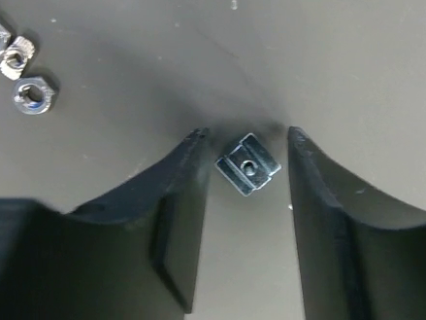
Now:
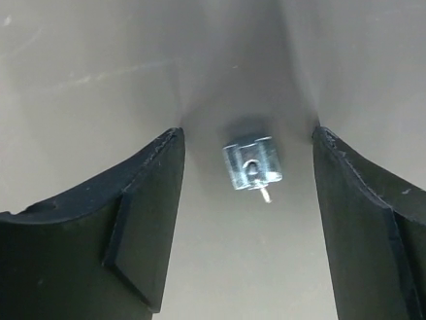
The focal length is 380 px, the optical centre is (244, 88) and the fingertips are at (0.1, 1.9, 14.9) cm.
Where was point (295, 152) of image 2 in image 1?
[280, 151]
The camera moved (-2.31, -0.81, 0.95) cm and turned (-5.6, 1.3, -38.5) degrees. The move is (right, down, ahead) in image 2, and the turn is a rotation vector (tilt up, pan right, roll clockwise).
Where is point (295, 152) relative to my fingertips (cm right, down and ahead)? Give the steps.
Match in image 1: (280, 151)
Lens distortion: small
With the camera's turn undone = (280, 151) rotated by (5.6, -1.3, 38.5) degrees = (237, 122)
Shift in x = 237 - 295 = -58 px
Pixels from centre = 237 - 244 = -7 px
Depth = (focal length × move right - pixels from centre × move ahead) / shift = (380 × (-2.31) - (-7) × 0.95) / (-58) = (-877.8 - (-6.65)) / (-58) = -871.15 / (-58) = 15.0 cm
Right of the camera = (x - centre x) × depth / focal length = (295 - 244) × 15.0 / 380 = 2.0 cm
Down from the camera = (y - centre y) × depth / focal length = (152 - 88) × 15.0 / 380 = 2.5 cm
Offset = (right, down, depth) - fingertips = (2.0, 2.5, 15.0) - (0.1, 1.9, 14.9) = (1.9, 0.6, 0.1) cm
If I closed now, would that point be between the fingertips? yes
